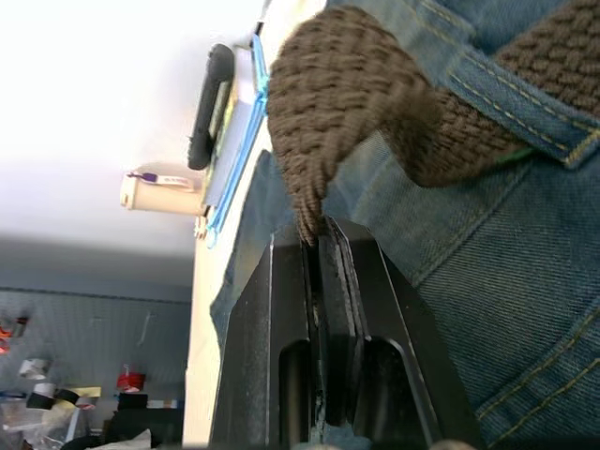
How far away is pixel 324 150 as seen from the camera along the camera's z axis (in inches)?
2.81

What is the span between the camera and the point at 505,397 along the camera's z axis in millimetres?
95

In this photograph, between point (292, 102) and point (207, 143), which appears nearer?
point (292, 102)

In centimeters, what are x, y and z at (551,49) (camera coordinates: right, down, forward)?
(6.6, -4.4, 9.3)

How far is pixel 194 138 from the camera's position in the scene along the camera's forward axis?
2.175 ft

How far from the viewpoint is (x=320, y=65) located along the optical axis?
76 millimetres

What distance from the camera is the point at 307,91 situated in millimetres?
76

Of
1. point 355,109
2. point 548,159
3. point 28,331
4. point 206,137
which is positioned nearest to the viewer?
point 355,109

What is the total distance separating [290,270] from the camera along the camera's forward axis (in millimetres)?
68

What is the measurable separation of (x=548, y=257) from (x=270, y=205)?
1.024ft

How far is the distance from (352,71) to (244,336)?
0.06 metres

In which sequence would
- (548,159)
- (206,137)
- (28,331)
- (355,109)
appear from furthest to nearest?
(28,331) → (206,137) → (548,159) → (355,109)

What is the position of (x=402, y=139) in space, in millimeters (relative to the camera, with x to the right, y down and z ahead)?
(29, -22, 102)

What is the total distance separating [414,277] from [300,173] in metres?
0.08

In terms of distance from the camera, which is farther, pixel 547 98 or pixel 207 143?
pixel 207 143

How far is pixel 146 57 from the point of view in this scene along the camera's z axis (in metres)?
0.66

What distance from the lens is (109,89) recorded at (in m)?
0.70

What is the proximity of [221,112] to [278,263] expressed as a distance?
0.62m

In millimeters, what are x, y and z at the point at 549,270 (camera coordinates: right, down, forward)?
(65, 13, 92)

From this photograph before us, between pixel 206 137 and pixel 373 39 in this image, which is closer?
pixel 373 39

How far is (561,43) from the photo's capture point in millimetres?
92

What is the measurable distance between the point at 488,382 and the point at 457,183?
6.0 centimetres

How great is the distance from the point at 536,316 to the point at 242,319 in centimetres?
7.7
